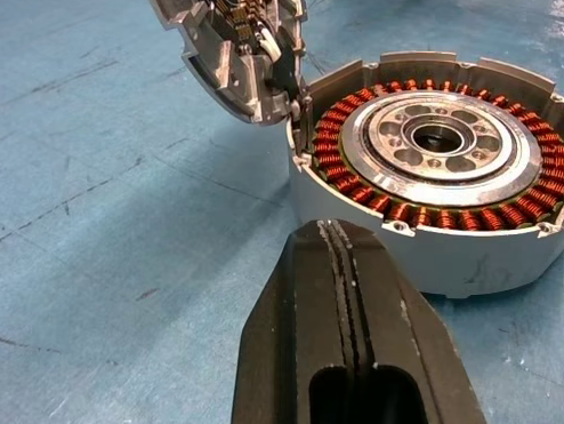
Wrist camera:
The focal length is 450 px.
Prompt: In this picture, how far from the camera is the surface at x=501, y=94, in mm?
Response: 157 millimetres

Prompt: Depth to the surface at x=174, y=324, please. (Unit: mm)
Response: 124 millimetres

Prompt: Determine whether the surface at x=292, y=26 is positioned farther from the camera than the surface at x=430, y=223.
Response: yes

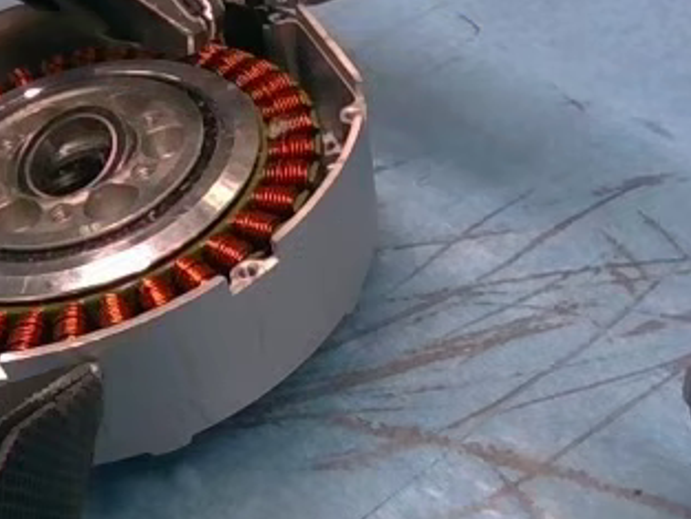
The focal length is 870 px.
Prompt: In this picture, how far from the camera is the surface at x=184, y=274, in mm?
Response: 117 millimetres

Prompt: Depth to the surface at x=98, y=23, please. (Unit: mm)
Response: 132 millimetres

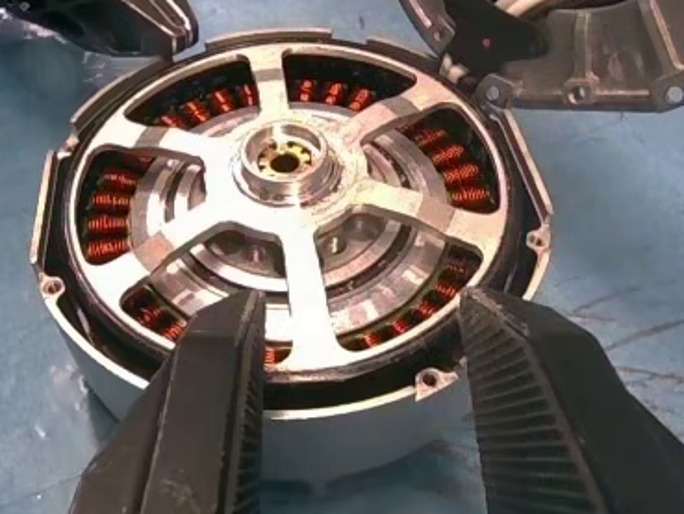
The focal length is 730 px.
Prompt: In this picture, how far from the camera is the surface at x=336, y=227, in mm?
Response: 119 millimetres

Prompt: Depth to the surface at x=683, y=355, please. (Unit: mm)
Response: 156 millimetres

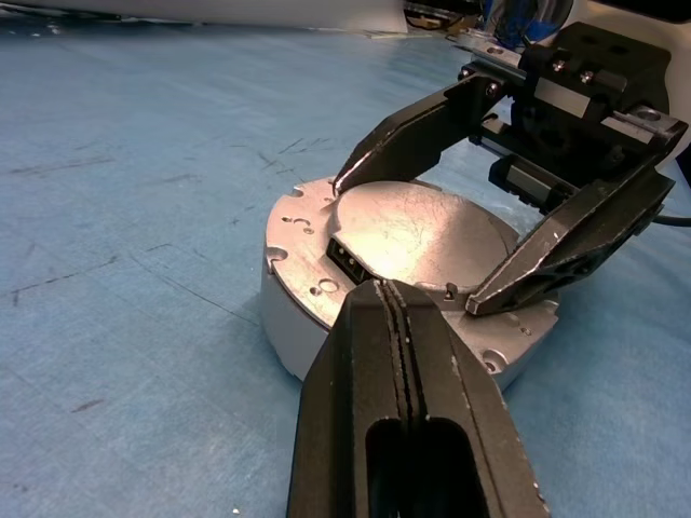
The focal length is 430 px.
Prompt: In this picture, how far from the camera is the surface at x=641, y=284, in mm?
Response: 217 millimetres

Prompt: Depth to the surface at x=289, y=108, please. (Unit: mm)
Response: 361 millimetres

